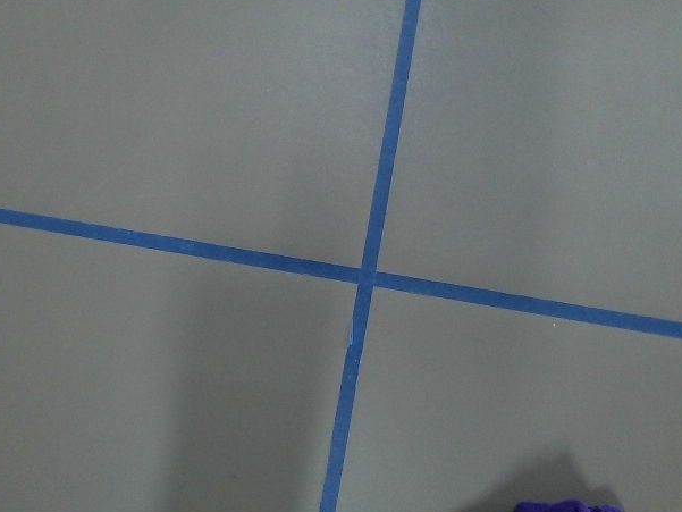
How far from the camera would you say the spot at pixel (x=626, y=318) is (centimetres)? 33.3 cm from the camera.
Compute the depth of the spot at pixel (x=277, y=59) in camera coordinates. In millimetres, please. Somewhere near 355 mm.
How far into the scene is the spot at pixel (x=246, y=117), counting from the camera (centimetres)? The depth is 35.3 cm.
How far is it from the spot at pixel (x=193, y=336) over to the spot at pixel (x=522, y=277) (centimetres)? My estimate is 21.6 cm.
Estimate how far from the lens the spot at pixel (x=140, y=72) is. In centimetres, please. Close to 35.8 cm.
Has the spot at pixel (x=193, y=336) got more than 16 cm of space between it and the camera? Yes
